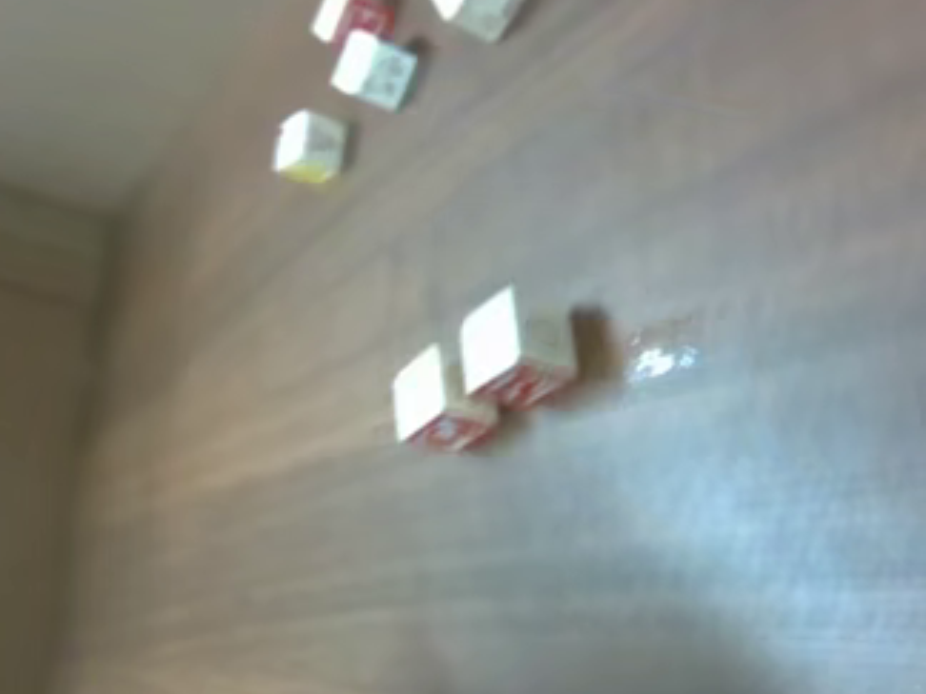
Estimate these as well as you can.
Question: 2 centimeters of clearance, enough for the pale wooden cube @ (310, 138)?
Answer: no

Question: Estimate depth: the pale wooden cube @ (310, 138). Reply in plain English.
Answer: Maybe 54.4 centimeters.

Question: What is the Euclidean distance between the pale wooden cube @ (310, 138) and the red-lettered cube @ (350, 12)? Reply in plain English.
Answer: The distance is about 7.3 centimeters.

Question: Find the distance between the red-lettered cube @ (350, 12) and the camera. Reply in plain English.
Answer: That's 52.5 centimeters.

